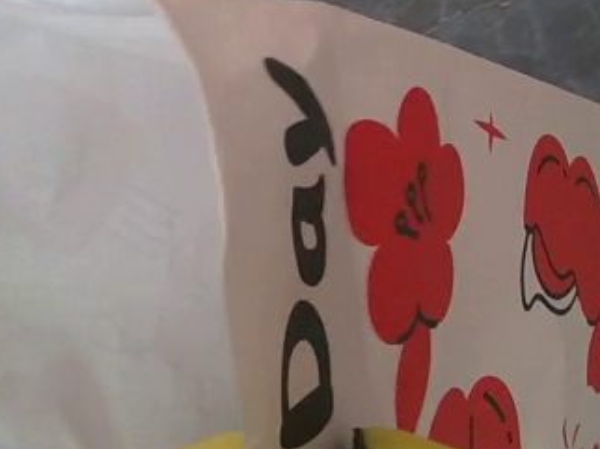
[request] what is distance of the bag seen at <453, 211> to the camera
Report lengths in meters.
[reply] Roughly 0.125 meters.
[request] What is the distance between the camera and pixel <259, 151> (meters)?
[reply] 0.079 meters or so.
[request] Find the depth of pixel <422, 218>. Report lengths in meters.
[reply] 0.115 meters from the camera.
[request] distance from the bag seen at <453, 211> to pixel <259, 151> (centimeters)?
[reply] ~5.6 centimeters
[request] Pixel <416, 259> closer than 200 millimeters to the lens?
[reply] yes
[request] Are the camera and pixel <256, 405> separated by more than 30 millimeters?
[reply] yes
